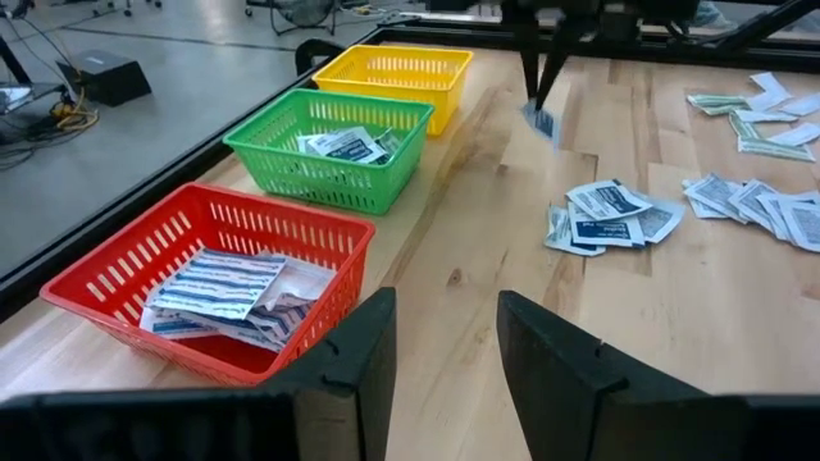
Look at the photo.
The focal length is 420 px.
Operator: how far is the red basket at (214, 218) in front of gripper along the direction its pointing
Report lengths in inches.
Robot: 7
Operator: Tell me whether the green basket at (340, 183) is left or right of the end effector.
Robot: left
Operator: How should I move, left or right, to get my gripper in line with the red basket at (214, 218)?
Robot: left
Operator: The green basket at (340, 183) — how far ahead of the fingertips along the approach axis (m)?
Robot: 0.23
